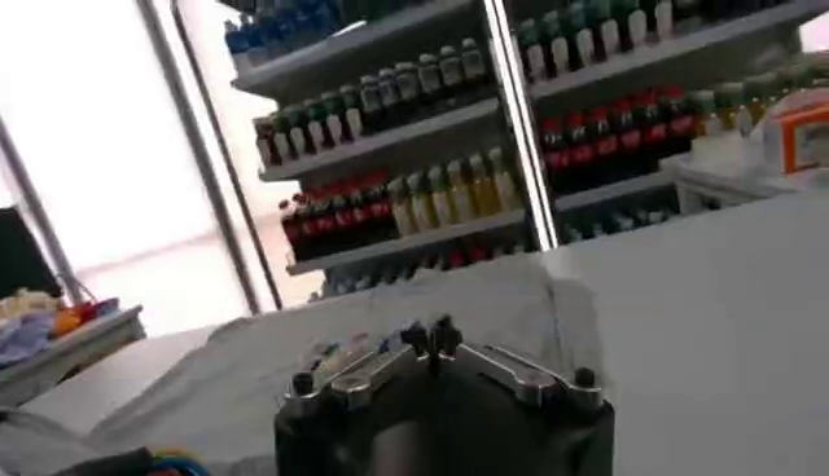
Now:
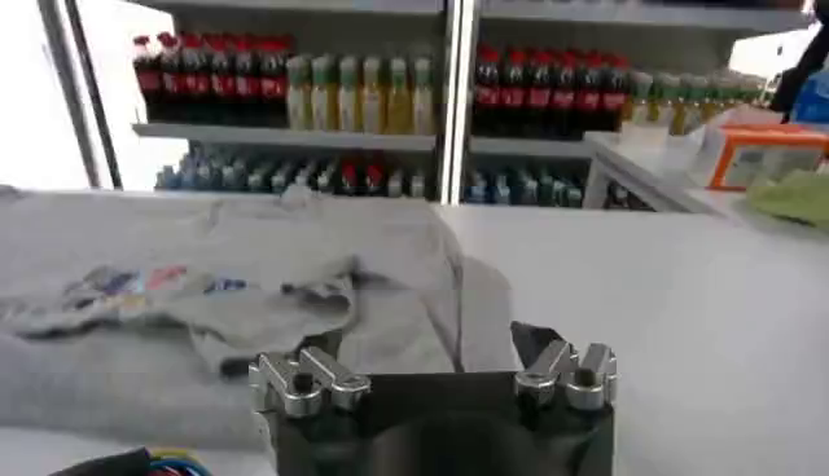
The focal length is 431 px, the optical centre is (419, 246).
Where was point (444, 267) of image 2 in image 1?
[542, 293]
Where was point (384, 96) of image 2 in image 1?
[470, 188]
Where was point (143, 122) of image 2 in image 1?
[292, 263]
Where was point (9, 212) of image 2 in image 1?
[246, 333]
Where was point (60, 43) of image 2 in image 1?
[225, 222]
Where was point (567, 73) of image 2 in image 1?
[627, 116]
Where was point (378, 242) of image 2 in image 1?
[489, 290]
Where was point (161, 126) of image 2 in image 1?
[305, 263]
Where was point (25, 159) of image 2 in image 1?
[212, 318]
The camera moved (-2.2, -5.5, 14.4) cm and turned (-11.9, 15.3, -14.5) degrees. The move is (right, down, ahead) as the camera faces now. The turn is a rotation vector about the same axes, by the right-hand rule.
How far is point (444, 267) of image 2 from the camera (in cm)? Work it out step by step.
Match in image 1: (542, 293)
Lens distortion: small
With the camera's turn undone = (542, 293) rotated by (11.9, -15.3, 14.5) degrees = (420, 217)
Disparity in y = 217 - 267 = -50 px
Pixels from centre = 217 - 246 = -29 px
Depth = (focal length · move down - pixels from centre · move ahead) / disparity = (431 · (-5.5) - (-29) · 14.4) / (-50) = (-2370.5 - (-417.6)) / (-50) = -1952.9 / (-50) = 39.1 cm
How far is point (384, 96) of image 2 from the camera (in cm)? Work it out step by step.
Match in image 1: (470, 188)
Lens distortion: small
With the camera's turn undone = (470, 188) rotated by (11.9, -15.3, 14.5) degrees = (380, 94)
Disparity in x = 380 - 384 = -4 px, too small to triangulate
Depth ≈ 121.7 cm
